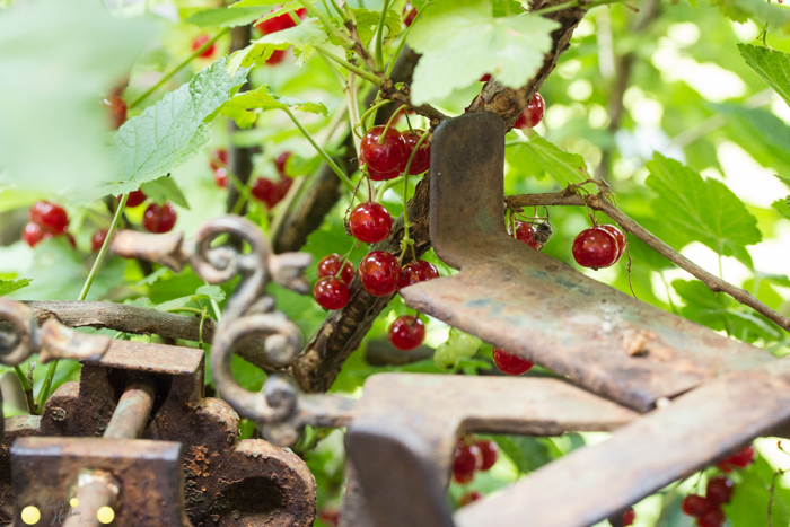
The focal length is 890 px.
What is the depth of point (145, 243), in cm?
15.5
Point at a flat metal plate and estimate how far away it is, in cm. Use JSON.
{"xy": [550, 290], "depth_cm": 17.8}
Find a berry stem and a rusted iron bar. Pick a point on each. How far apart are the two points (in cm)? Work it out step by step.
Berry stem: pixel (84, 293), depth ~ 23.4 cm
Rusted iron bar: pixel (132, 410), depth ~ 17.2 cm
Offset across the image ~ 3.7 cm
Depth offset = 23.4 - 17.2 = 6.2 cm
Straight-line distance = sqrt(offset across the image**2 + depth offset**2) = sqrt(3.7**2 + 6.2**2) = 7.2 cm
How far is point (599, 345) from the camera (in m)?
0.164
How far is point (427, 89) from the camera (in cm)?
17.6
